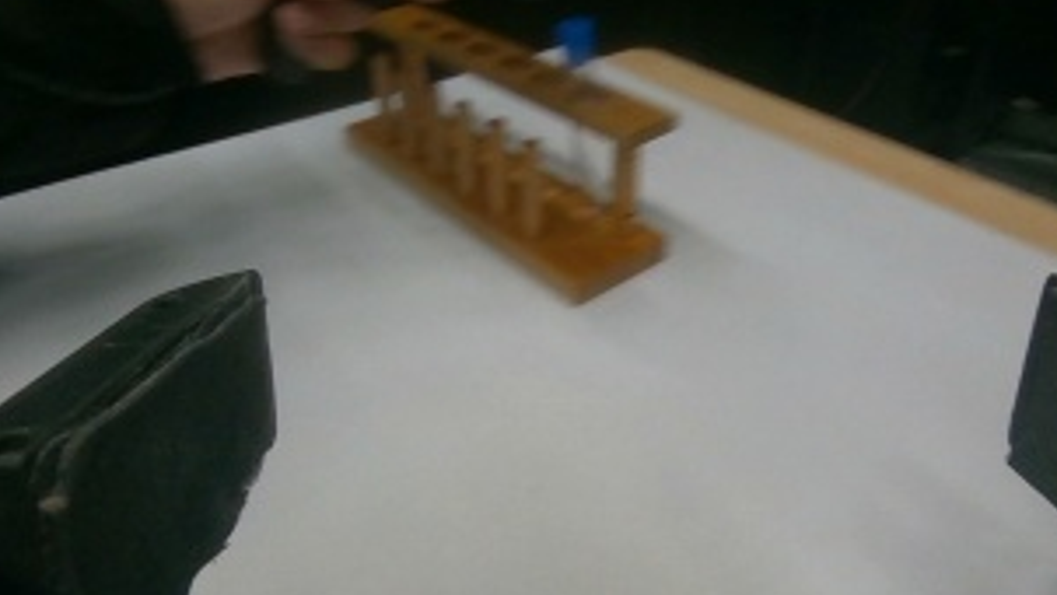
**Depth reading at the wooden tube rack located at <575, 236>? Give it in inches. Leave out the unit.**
16.1

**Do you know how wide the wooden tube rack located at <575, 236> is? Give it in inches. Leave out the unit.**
3.9

